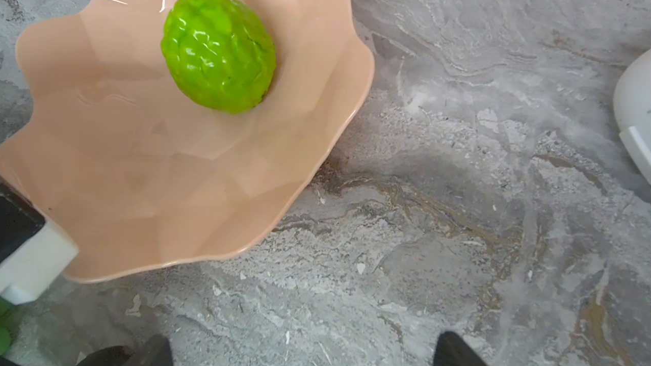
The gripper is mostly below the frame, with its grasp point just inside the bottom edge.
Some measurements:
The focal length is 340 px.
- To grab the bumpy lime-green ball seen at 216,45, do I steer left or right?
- I'm going with left.
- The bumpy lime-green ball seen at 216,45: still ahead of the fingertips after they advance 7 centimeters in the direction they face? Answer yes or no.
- yes
